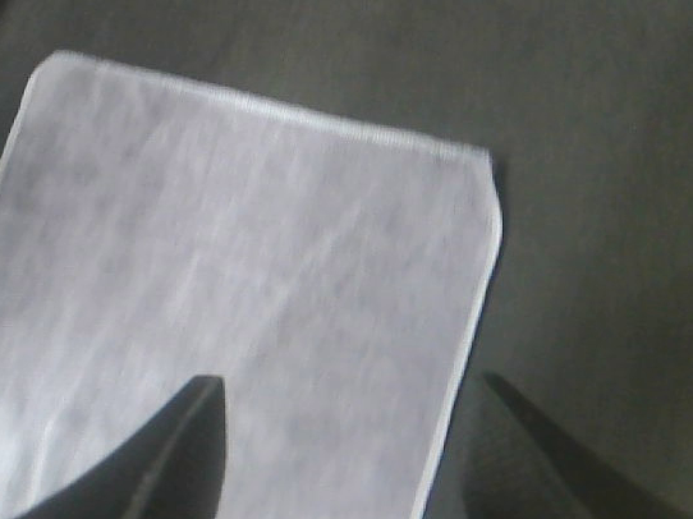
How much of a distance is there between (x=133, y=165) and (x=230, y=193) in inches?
2.68

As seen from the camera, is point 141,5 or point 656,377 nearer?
point 656,377

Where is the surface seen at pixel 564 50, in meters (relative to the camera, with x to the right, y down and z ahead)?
(0.122, -0.117, 0.360)

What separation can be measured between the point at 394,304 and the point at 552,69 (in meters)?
0.158

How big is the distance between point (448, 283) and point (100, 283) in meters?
0.209

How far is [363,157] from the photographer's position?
1.222ft

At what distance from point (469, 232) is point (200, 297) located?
0.161m

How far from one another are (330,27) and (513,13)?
107 mm

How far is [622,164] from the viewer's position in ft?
1.130

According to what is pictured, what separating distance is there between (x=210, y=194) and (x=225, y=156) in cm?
2.5

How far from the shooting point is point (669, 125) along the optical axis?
0.343 metres

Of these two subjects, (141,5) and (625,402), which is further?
(141,5)

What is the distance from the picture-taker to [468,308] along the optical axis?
1.139 feet

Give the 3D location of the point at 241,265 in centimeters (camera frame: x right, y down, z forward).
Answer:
(-6.2, 0.3, 37.6)

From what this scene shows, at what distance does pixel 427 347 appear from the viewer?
34.8 cm

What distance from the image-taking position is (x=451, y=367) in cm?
34.4

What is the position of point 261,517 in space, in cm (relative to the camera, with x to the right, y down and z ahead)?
(-4.6, 14.0, 35.0)

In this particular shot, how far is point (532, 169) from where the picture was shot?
1.158 feet

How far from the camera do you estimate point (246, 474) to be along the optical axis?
13.99 inches

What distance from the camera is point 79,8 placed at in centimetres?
42.6
